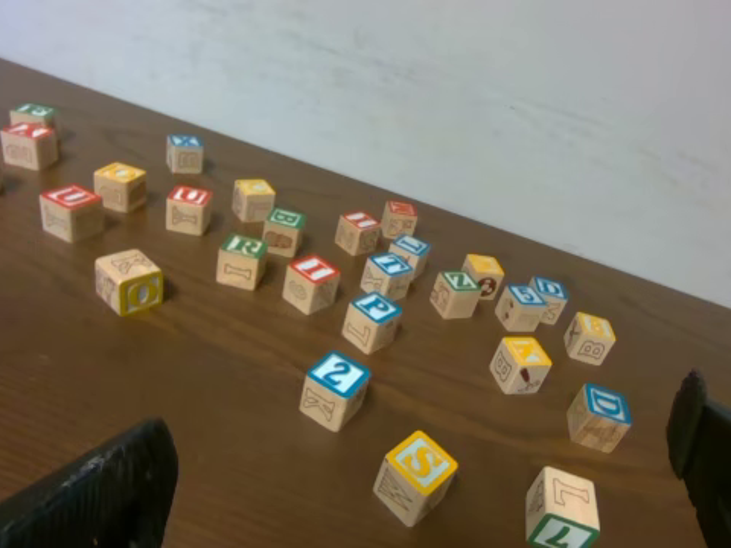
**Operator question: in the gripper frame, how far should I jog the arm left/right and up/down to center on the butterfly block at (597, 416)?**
Right 12.3 cm and down 15.4 cm

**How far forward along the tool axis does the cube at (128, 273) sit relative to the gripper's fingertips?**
21.6 cm

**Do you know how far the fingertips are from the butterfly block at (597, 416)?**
27.4 cm

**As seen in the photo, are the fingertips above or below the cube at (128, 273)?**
Below

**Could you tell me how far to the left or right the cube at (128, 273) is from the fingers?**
Left 18.5 cm

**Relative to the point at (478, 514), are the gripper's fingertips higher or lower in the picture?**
Higher

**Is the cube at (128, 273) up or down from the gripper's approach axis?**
Down

